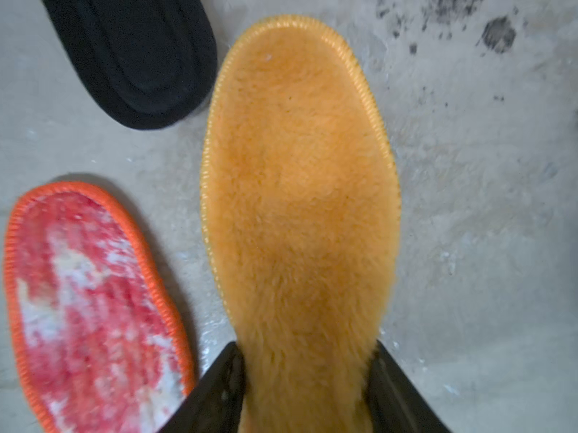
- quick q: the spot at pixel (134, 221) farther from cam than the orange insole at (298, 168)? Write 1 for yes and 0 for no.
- 1
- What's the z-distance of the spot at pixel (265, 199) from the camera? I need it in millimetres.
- 96 millimetres
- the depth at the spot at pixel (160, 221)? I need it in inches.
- 5.0 inches
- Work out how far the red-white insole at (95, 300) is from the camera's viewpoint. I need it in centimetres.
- 11.8 centimetres
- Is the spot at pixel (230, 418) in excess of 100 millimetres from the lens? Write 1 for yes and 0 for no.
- 0
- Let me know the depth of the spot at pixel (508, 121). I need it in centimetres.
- 12.0 centimetres
